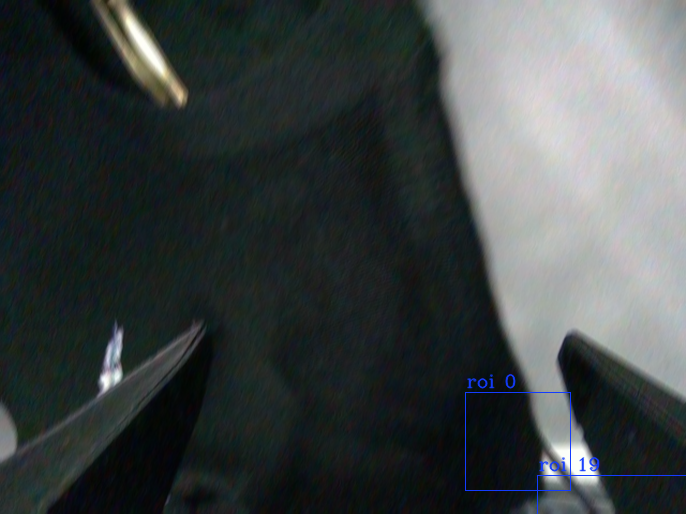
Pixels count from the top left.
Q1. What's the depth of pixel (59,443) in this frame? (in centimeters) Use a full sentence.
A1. The z-distance from the camera to pixel (59,443) is 6.3 centimeters.

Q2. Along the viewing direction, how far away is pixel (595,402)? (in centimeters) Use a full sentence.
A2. From the viewpoint of this photo, pixel (595,402) is 8.9 centimeters away.

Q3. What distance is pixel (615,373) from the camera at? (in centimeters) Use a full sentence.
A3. The z-distance from the camera to pixel (615,373) is 8.5 centimeters.

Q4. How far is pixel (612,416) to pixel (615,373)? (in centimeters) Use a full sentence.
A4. Pixel (615,373) lies at a distance from pixel (612,416) of about 0.8 centimeters.

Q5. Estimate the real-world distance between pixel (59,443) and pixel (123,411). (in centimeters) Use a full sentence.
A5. Measured in 3D, the distance from pixel (59,443) to pixel (123,411) is 0.9 centimeters.

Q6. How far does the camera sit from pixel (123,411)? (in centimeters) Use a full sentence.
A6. The camera is separated from pixel (123,411) by 6.9 centimeters.

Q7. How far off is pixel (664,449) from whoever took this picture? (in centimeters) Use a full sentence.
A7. The depth of pixel (664,449) is 7.2 centimeters.

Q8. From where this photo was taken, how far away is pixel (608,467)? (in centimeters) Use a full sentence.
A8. Pixel (608,467) is at a depth of 8.6 centimeters.

